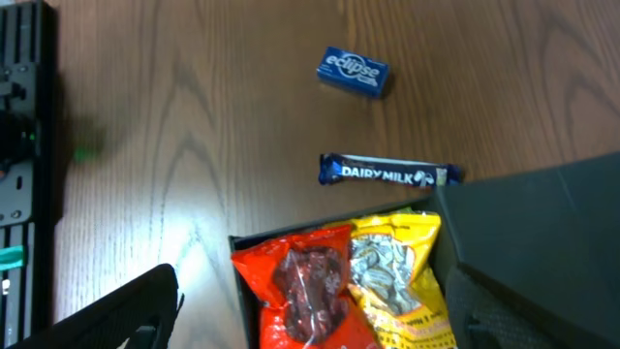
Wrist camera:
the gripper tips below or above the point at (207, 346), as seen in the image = above
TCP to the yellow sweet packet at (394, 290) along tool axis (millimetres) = 137
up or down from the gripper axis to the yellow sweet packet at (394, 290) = down
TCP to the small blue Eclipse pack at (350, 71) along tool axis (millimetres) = 306
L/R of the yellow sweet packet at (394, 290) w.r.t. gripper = right
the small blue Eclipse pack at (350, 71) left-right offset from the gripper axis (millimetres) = right 47
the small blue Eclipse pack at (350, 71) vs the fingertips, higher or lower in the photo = higher
